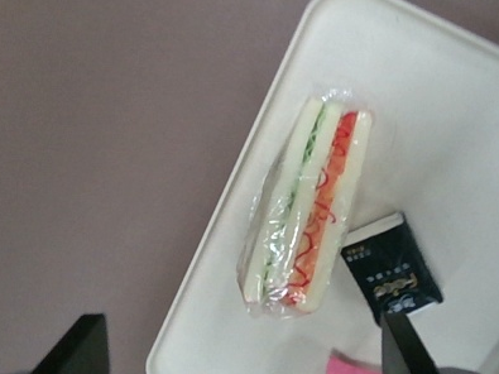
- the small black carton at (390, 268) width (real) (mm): 50
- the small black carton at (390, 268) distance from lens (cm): 34
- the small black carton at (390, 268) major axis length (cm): 7
